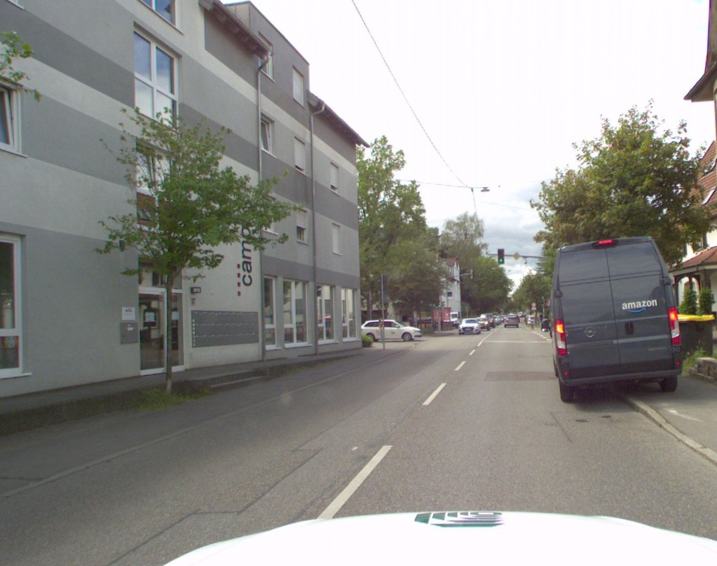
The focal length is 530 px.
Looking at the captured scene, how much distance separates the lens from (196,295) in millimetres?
15931

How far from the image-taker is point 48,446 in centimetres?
807

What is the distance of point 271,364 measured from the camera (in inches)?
701

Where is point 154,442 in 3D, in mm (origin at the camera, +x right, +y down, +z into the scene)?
(-2799, 2259, 8145)

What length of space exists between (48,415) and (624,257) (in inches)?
390

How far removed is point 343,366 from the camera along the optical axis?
18938mm

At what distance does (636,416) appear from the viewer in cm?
725

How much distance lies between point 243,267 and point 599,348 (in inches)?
507

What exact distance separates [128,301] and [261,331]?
5.96 m

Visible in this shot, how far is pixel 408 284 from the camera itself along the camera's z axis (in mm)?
43134

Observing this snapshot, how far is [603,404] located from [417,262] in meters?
36.3

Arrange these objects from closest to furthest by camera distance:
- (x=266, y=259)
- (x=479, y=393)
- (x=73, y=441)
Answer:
(x=73, y=441) → (x=479, y=393) → (x=266, y=259)

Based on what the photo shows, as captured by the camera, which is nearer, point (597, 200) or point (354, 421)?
point (354, 421)

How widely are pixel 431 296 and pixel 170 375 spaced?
33.6m

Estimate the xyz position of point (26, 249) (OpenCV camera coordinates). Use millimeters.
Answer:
(-6149, -580, 11552)

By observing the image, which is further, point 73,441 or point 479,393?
point 479,393

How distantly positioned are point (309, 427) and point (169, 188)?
17.8 feet

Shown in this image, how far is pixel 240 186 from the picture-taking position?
12244mm

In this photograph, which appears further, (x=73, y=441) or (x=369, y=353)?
(x=369, y=353)

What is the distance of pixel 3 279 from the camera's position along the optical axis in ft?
40.4

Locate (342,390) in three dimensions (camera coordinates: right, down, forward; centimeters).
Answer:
(-27, 251, 1273)

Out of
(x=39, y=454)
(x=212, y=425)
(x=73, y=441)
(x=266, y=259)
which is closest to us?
(x=39, y=454)

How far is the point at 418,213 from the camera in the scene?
176ft
